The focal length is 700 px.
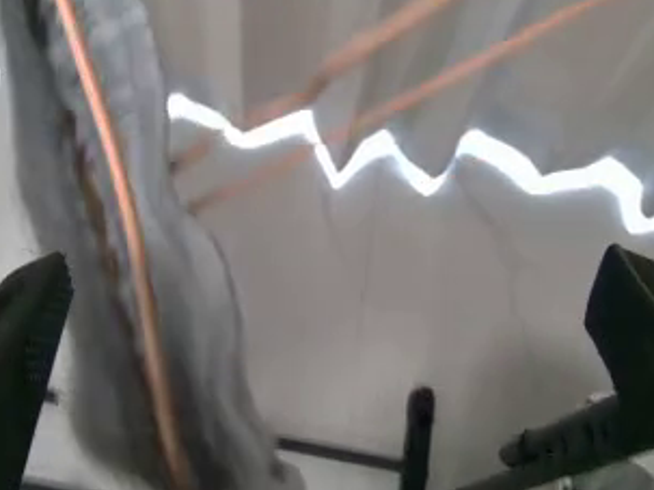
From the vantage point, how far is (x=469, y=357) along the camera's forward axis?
3.889 ft

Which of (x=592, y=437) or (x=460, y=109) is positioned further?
(x=460, y=109)

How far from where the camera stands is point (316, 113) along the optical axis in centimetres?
126.5

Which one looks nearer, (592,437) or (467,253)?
(592,437)

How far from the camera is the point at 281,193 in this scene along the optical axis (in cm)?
126.4

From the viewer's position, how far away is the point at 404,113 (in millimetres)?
1220

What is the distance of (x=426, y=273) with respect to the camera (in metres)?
1.236

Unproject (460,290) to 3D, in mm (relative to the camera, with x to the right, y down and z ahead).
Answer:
(229, 79, 1229)

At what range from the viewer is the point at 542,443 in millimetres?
502

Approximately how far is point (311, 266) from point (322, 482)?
0.363 meters

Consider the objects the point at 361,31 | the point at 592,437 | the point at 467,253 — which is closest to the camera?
the point at 592,437

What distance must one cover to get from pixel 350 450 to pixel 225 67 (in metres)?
0.650

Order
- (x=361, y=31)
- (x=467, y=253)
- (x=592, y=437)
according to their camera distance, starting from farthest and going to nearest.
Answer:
(x=467, y=253) > (x=361, y=31) > (x=592, y=437)

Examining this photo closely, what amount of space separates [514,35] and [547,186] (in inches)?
14.11

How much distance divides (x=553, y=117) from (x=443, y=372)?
1.520ft

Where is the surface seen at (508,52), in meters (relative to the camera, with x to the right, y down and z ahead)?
(0.268, -0.284, 1.083)

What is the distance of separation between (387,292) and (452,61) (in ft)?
1.272

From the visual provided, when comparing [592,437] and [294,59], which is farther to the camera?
[294,59]

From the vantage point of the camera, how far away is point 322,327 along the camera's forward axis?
46.39 inches

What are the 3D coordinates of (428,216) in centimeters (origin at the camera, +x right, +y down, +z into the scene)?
(17.9, -4.9, 127.8)

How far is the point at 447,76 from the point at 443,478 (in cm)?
62.5

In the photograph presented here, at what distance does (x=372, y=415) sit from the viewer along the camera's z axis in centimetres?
112.8

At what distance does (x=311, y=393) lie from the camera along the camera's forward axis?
1130 mm
